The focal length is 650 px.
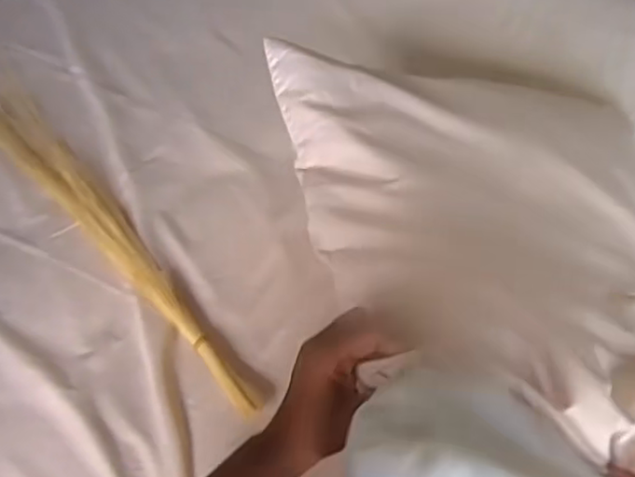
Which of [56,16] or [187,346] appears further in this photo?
[56,16]

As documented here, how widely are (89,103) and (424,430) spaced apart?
69.3cm

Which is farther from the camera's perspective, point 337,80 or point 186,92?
point 186,92

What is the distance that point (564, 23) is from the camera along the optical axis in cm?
90.7

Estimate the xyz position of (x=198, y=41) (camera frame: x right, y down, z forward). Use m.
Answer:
(-0.161, -0.266, 0.913)

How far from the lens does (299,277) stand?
71.4cm

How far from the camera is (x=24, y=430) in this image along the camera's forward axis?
2.075ft

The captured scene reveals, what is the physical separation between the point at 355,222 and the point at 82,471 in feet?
1.142

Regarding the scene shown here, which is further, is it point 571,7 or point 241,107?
point 571,7

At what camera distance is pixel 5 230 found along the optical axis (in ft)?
2.526

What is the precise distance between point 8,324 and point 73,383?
108 millimetres

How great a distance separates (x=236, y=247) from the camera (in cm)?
74.1

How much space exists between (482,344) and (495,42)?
0.598 metres

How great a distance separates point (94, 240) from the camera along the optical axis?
29.23 inches

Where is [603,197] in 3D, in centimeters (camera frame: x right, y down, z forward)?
(24.5, -3.4, 54.5)

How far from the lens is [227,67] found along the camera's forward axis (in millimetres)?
887

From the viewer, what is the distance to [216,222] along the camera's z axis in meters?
0.762

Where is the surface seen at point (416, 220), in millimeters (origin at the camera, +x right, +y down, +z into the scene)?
(82, -14, 533)

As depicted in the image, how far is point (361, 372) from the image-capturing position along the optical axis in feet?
1.342

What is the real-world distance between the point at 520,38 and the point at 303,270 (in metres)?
0.454

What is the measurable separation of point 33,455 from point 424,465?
484 mm

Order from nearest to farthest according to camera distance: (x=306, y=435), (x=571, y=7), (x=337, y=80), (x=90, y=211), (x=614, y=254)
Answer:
(x=306, y=435), (x=614, y=254), (x=337, y=80), (x=90, y=211), (x=571, y=7)

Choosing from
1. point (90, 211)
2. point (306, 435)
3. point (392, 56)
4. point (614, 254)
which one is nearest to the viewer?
point (306, 435)
